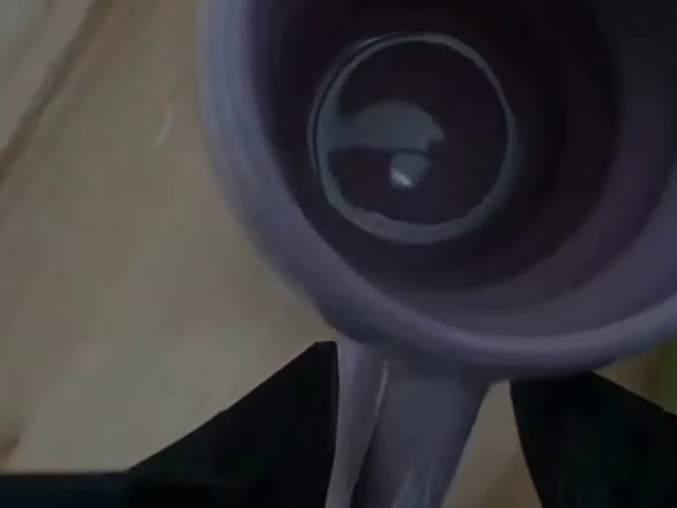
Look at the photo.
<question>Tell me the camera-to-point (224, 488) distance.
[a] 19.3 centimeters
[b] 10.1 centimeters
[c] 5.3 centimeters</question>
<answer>c</answer>
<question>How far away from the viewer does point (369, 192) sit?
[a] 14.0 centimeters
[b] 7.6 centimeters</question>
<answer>a</answer>
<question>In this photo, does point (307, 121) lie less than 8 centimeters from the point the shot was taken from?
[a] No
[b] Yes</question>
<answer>a</answer>
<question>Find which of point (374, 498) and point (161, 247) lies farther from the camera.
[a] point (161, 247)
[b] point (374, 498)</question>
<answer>a</answer>
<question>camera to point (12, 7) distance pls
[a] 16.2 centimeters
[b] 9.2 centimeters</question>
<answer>a</answer>
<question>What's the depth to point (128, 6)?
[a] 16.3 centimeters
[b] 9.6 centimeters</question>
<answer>a</answer>
